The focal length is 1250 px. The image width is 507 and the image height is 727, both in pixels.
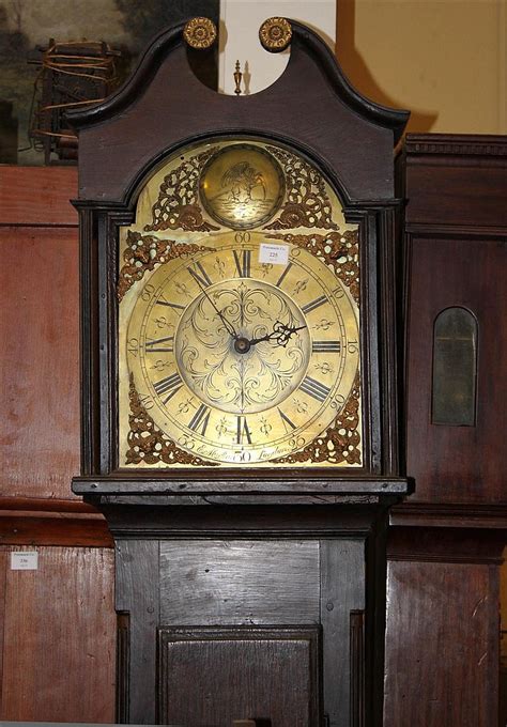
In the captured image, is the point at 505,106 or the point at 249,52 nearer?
the point at 249,52

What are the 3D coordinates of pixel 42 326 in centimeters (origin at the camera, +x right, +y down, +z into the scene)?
(-58, -10, 341)

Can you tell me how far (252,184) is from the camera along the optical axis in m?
2.90

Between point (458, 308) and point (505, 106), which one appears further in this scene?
point (505, 106)

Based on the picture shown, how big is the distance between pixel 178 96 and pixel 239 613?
3.92 ft

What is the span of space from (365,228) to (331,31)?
118 centimetres

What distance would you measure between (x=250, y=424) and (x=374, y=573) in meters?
0.47

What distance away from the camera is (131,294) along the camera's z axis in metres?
2.87

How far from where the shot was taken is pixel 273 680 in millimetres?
2818

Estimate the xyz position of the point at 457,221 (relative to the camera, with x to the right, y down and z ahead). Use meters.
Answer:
(0.52, -0.36, 3.16)

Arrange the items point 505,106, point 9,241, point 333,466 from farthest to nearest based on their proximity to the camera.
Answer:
point 505,106
point 9,241
point 333,466

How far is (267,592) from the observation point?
2.85 metres

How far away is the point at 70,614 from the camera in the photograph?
3.41 metres

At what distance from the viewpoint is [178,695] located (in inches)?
111

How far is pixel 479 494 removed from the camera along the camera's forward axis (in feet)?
10.2

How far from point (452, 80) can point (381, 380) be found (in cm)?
235

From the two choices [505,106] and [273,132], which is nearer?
[273,132]

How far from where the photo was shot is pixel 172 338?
286cm

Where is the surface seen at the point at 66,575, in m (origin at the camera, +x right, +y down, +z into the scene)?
(-0.51, 0.58, 3.43)

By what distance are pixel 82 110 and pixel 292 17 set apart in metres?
1.17

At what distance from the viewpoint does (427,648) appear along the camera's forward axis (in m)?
3.18

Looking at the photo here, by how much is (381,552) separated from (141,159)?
1.09 meters

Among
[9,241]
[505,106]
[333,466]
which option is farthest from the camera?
[505,106]
